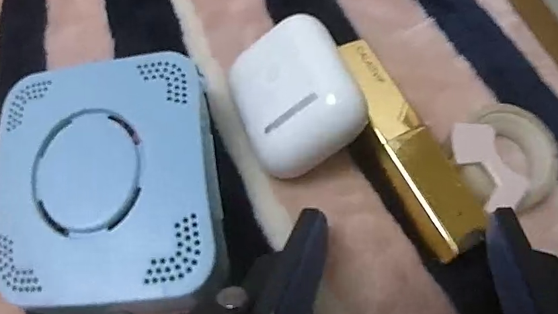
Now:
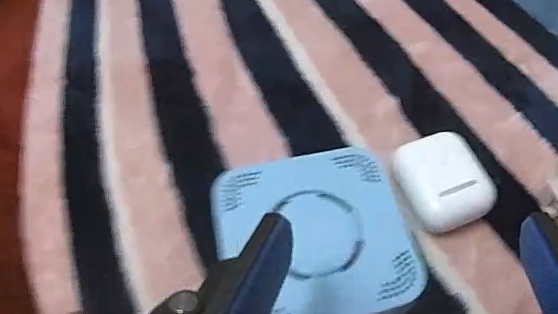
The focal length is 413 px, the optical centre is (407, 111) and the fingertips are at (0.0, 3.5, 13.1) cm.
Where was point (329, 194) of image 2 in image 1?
[118, 116]
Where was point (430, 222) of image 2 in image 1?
[270, 159]
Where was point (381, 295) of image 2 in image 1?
[151, 275]
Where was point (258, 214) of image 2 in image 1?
[37, 138]
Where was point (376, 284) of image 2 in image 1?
[146, 257]
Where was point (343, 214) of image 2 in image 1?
[130, 146]
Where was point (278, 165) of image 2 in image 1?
[73, 73]
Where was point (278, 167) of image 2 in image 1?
[72, 75]
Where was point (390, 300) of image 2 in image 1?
[162, 285]
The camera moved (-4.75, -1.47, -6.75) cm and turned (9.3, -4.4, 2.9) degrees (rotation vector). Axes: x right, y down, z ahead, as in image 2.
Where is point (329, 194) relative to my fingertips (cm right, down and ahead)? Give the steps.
Match in image 1: (118, 116)
Lens distortion: too large to triangulate
Estimated depth ≈ 17.7 cm
Right of the camera ≈ -3.4 cm
Down from the camera ≈ 3.7 cm
Offset = (right, down, depth) - fingertips = (-3.4, 3.7, 17.7) - (0.0, 3.5, 13.1) = (-3.4, 0.2, 4.6) cm
Would the fingertips close on that exact spot? no
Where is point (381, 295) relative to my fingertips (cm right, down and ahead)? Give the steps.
Match in image 1: (151, 275)
Lens distortion: too large to triangulate
Estimated depth ≈ 15.1 cm
Right of the camera ≈ -1.0 cm
Down from the camera ≈ 7.3 cm
Offset = (right, down, depth) - fingertips = (-1.0, 7.3, 15.1) - (0.0, 3.5, 13.1) = (-1.0, 3.8, 2.0) cm
Would the fingertips close on that exact spot? no
